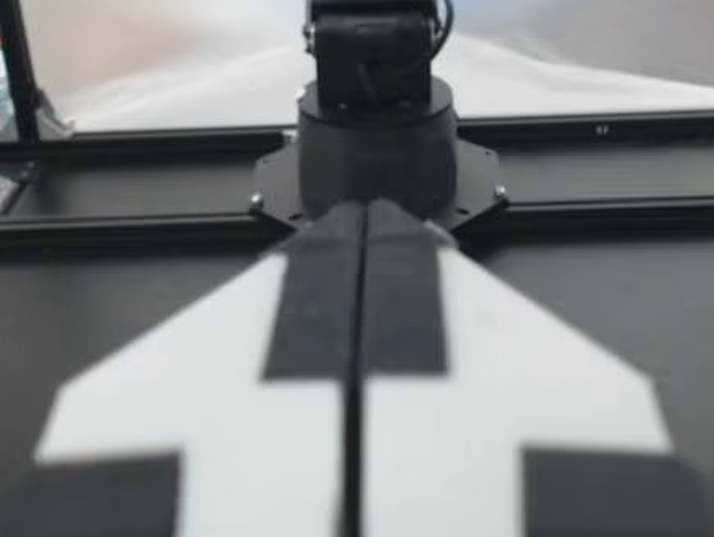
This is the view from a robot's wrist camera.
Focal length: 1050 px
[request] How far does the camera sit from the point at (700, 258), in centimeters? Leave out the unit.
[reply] 78.1
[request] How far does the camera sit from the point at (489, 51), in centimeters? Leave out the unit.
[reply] 100.5
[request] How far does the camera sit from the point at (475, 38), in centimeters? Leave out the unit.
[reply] 99.8
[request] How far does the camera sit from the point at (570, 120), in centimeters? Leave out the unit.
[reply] 98.1
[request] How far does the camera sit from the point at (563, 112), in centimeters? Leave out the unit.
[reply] 100.6
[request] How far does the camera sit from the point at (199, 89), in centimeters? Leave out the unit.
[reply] 101.1
